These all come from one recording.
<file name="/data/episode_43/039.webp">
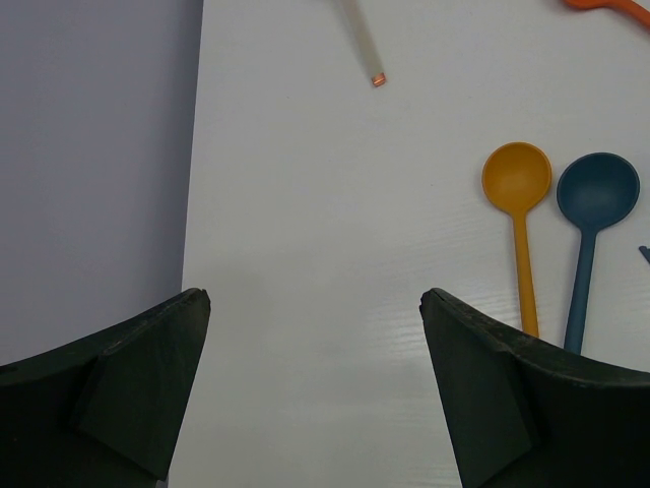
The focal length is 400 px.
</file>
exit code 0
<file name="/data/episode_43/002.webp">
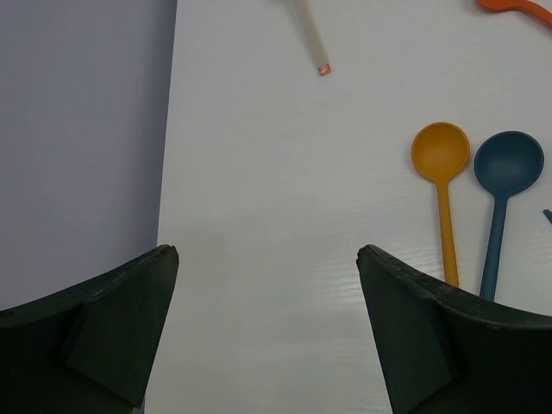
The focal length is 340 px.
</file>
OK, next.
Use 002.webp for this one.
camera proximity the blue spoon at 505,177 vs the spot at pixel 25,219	blue spoon at 505,177
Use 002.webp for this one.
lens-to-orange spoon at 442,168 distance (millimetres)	258
